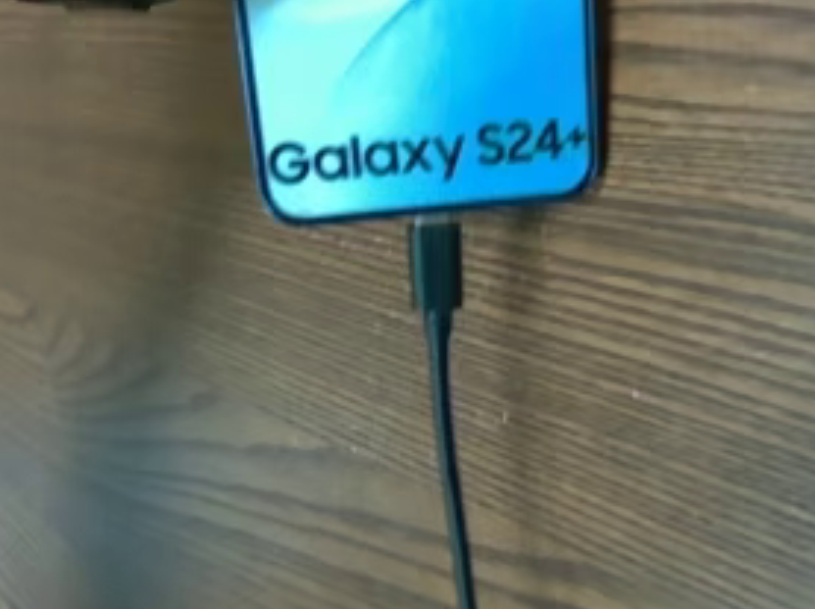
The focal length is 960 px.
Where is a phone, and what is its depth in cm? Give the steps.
Position in the image: (419, 36)
Edges: (243, 24), (592, 10)
Size in the image = sqrt((592 - 243)^2 + (24 - 10)^2) = 349 px
Actual size ≈ 7.7 cm
Distance from the camera = focal length * actual size / size in the image = 960 * 7.7 / 349 = 21.2 cm
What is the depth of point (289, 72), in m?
0.21
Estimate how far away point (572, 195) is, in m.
0.22
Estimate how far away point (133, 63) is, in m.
0.37
